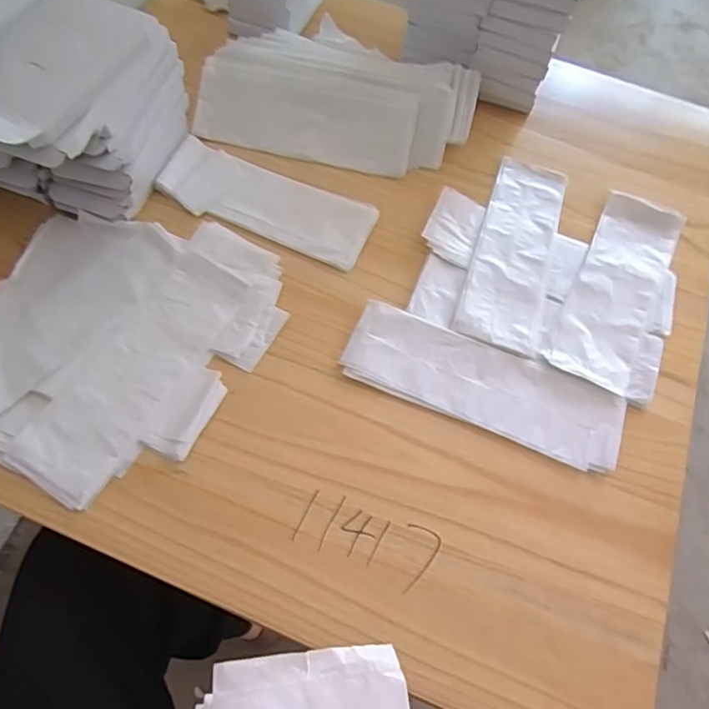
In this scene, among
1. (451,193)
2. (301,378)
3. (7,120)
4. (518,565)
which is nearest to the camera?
(7,120)

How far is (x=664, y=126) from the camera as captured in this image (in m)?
0.694

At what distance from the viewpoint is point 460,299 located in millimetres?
574

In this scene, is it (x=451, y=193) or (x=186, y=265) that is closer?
(x=186, y=265)

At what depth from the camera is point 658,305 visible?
0.585 meters

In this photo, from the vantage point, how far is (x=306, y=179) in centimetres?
61.8

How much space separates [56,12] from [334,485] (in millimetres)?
449

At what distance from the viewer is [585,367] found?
55.2cm

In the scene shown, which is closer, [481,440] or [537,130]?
[481,440]

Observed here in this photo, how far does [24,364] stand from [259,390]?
0.687 ft

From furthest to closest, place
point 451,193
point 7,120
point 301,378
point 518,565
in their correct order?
point 451,193, point 301,378, point 518,565, point 7,120

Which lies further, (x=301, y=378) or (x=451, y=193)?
(x=451, y=193)

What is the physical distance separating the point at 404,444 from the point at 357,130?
347 mm

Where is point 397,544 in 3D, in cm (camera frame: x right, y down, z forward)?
(3.6, 16.1, 48.0)

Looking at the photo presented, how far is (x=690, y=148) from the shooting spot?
0.684m

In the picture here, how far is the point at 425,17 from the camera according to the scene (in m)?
0.626

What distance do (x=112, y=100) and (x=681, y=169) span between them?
624mm

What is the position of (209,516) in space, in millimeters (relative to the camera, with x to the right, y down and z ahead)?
(-122, 137, 471)

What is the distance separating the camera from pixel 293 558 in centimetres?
46.5

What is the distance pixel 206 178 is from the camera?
0.600 meters

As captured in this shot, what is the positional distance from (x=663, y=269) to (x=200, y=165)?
50.7cm

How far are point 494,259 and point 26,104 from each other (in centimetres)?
44.3

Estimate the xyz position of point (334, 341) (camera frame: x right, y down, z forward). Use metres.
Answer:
(-0.021, -0.013, 0.551)
